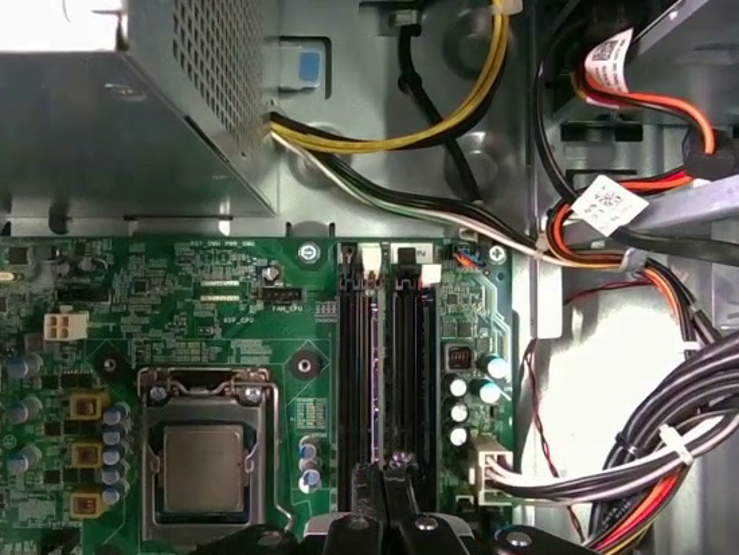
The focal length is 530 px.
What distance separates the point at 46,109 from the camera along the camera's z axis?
0.084m

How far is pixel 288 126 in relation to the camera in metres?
0.191

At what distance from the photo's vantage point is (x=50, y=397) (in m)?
0.199

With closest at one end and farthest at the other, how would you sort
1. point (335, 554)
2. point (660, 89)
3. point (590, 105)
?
point (335, 554), point (660, 89), point (590, 105)

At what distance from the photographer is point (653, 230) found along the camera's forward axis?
137mm

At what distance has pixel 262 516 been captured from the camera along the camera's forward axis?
0.197 m

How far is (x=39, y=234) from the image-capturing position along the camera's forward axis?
206mm

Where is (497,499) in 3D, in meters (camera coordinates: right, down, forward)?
(0.044, 0.076, 0.183)

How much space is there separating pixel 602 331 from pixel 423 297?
0.278 ft

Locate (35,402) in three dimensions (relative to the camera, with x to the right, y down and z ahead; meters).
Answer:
(-0.128, 0.048, 0.198)

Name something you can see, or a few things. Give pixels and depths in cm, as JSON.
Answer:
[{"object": "green motherboard", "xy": [191, 299], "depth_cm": 20.3}, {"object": "yellow lead", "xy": [497, 58], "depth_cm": 15.4}, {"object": "bare silver processor", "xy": [204, 465], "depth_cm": 19.6}, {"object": "long black memory sockets", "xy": [354, 367], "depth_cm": 20.1}, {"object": "perforated grey power supply", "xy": [83, 125], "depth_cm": 9.2}]

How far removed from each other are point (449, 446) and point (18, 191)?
0.167 metres

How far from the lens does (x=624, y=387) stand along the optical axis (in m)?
0.226

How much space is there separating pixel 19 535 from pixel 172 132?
18.8cm

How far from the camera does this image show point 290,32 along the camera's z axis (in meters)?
0.219

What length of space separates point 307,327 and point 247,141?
0.080 meters

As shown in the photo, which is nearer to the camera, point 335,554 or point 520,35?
point 335,554

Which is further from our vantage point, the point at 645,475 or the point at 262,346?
the point at 262,346
